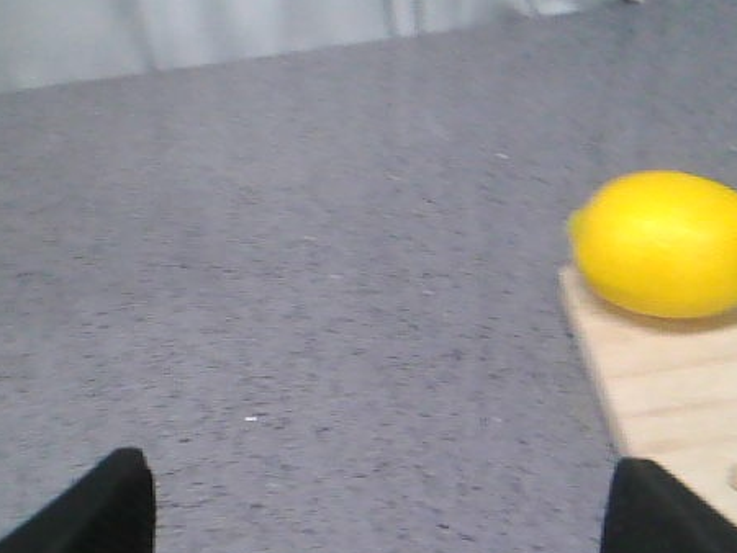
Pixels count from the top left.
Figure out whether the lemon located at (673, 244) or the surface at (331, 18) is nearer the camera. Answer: It's the lemon located at (673, 244).
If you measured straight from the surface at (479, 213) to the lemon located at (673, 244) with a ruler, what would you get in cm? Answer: Around 15.7 centimeters, point to point.
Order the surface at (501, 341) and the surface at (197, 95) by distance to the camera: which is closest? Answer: Pretty sure it's the surface at (501, 341).
